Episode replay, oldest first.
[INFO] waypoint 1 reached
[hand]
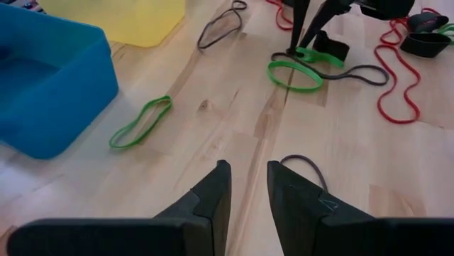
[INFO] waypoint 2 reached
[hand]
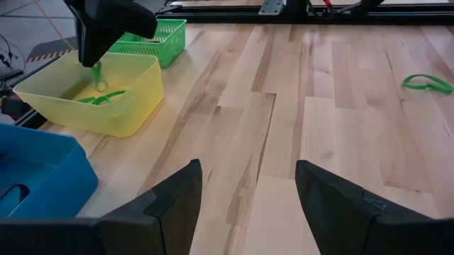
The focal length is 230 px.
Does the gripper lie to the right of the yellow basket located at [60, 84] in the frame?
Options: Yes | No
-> Yes
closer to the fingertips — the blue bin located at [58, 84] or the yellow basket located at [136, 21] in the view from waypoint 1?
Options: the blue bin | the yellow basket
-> the blue bin
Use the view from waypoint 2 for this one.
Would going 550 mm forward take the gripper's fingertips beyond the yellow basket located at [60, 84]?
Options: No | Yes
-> Yes
